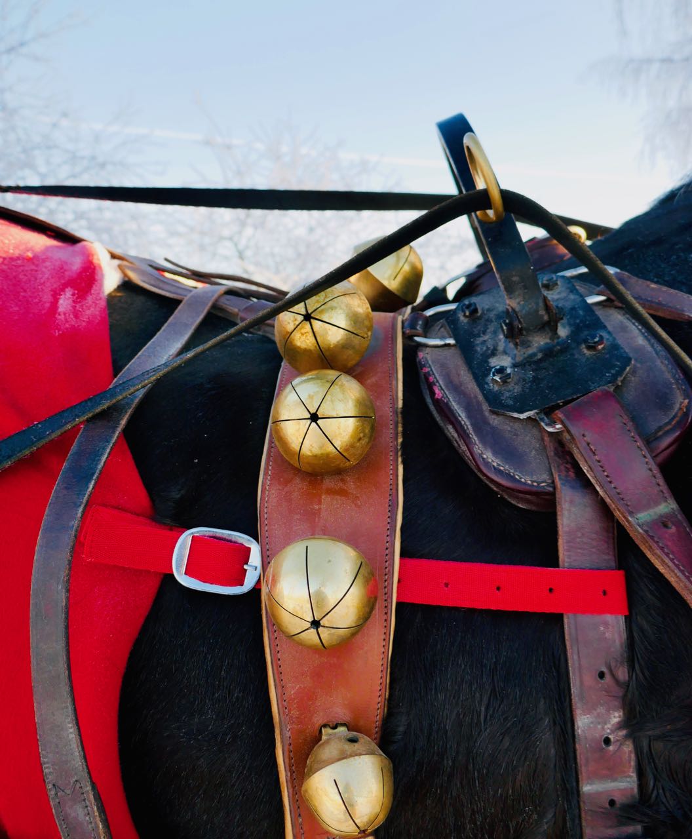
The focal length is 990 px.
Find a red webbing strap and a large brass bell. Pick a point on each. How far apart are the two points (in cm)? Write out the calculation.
Red webbing strap: pixel (413, 572), depth ≈ 56.7 cm
Large brass bell: pixel (320, 592), depth ≈ 52.6 cm
Difference across the image ≈ 5.3 cm
Depth difference = 56.7 - 52.6 = 4.1 cm
Straight-line distance = √(difference across the image² + depth difference²) = √(5.3² + 4.1²) = 6.7 cm
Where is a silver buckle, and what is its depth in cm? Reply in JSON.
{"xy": [225, 538], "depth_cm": 57.7}
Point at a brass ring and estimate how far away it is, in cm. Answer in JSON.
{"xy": [484, 178], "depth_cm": 54.1}
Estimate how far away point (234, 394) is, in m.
0.64
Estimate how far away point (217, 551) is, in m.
0.57
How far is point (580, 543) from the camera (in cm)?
56.8
